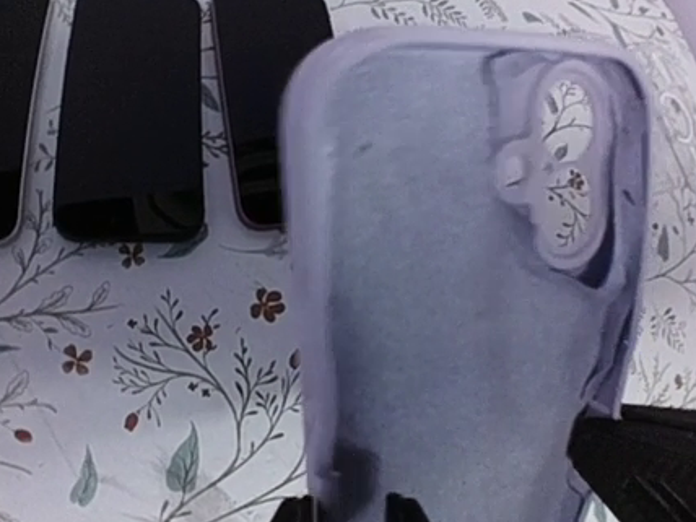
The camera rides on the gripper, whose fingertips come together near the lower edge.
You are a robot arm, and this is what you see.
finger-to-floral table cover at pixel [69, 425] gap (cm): 17.0
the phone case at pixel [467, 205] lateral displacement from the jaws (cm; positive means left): -1.9
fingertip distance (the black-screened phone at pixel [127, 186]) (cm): 19.7
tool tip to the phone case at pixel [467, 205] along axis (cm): 2.2
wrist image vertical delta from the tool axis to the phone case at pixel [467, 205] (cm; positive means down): -5.3
